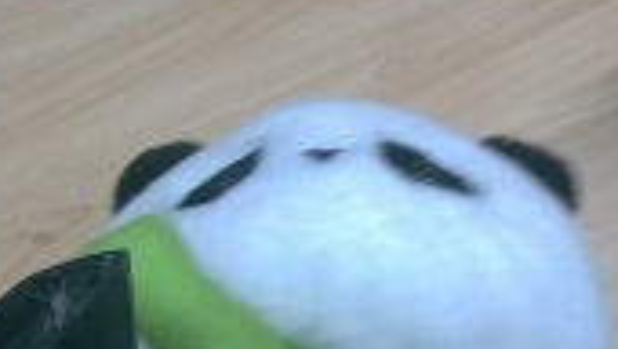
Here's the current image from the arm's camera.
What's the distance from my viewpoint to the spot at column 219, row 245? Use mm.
Roughly 172 millimetres from the viewpoint.
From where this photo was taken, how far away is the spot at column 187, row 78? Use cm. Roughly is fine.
About 37 centimetres from the camera.
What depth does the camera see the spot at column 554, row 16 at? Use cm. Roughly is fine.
It's about 38 centimetres away.
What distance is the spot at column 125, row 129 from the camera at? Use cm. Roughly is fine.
It's 35 centimetres away.
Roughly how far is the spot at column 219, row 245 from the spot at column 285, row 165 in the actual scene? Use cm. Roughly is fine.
Around 3 centimetres.
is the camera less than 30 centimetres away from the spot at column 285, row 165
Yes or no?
yes
